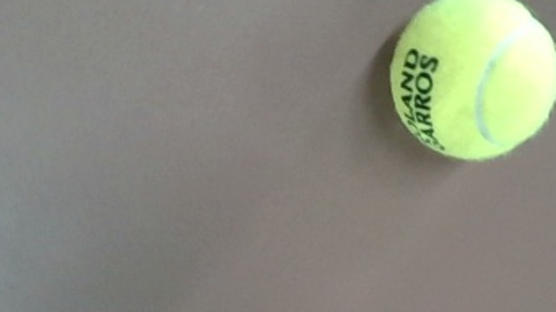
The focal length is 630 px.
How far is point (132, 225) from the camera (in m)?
0.278
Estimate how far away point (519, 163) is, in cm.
31.4
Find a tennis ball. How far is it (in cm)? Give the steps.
Pixel: (475, 75)
Endpoints: (414, 16), (534, 135)
Apparent size = sqrt((534 - 414)^2 + (135 - 16)^2) = 169 px
Real size: about 6.7 cm
Distance = focal length * real size / apparent size = 630 * 6.7 / 169 = 25.0 cm
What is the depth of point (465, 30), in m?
0.233
